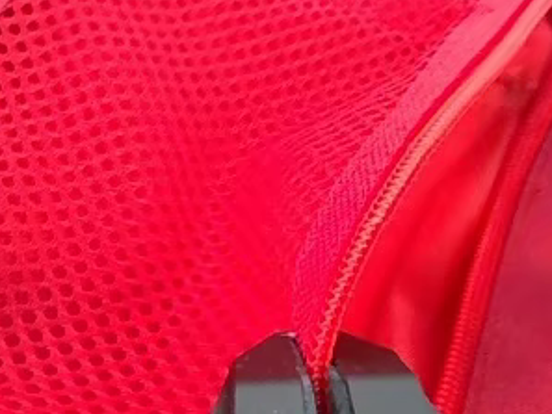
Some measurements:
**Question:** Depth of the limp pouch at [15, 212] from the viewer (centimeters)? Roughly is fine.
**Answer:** Approx. 13 centimetres.

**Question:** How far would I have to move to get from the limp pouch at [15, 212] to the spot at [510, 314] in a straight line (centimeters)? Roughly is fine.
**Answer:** Approx. 9 centimetres.

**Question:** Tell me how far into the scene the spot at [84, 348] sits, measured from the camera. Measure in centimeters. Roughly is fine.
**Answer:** Approx. 11 centimetres.

